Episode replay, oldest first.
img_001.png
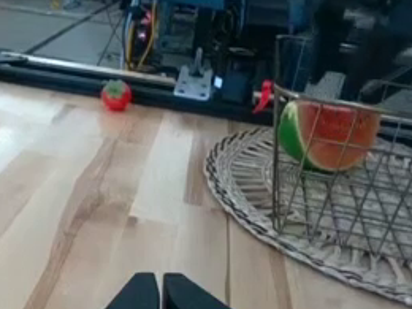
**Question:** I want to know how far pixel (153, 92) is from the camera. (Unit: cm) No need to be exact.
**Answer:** 56 centimetres

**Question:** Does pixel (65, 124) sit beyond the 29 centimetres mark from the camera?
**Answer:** yep

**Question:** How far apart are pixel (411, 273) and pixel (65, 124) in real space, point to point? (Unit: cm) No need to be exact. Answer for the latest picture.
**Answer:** 30 centimetres

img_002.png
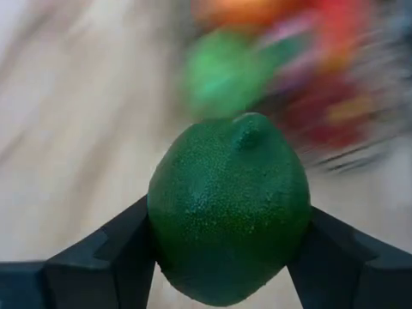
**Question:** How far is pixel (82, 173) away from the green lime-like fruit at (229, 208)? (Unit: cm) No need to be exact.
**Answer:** 19 centimetres

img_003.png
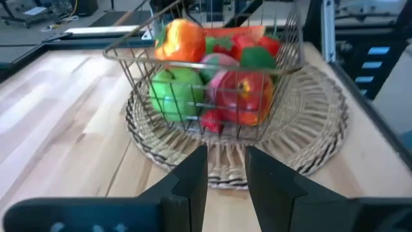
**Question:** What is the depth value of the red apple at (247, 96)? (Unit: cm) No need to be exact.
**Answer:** 25 centimetres

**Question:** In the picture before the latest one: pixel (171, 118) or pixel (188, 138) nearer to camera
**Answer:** pixel (188, 138)

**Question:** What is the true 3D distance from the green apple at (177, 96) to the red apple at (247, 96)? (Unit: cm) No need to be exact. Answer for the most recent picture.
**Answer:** 9 centimetres

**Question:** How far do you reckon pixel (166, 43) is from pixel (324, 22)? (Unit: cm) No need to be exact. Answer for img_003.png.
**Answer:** 39 centimetres

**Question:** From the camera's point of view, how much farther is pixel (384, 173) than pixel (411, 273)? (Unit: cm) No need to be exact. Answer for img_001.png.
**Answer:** 14 centimetres

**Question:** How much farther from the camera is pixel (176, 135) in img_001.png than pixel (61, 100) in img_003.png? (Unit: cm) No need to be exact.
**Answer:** 9 centimetres

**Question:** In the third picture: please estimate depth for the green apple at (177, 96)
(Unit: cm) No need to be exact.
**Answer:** 27 centimetres

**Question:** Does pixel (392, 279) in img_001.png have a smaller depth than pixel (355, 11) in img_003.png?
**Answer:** yep

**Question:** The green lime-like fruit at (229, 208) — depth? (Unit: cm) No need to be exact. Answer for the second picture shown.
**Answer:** 7 centimetres

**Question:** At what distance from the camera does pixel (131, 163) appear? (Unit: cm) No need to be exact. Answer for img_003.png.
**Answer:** 28 centimetres

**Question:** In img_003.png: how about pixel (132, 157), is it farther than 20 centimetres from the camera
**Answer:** yep

